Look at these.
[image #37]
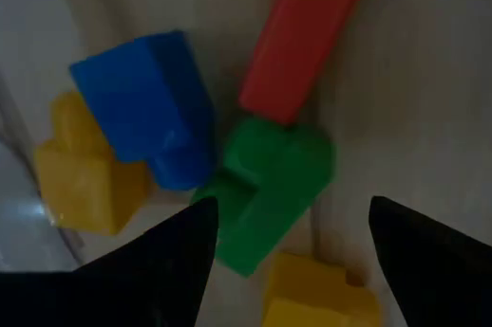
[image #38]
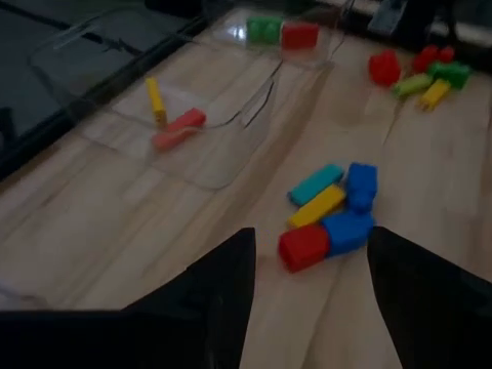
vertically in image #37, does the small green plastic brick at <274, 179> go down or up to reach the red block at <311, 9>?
Up.
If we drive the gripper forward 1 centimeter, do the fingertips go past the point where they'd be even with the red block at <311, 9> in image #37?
No.
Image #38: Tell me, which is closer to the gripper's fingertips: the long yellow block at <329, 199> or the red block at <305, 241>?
The red block.
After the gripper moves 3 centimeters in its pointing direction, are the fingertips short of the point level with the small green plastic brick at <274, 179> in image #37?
No.
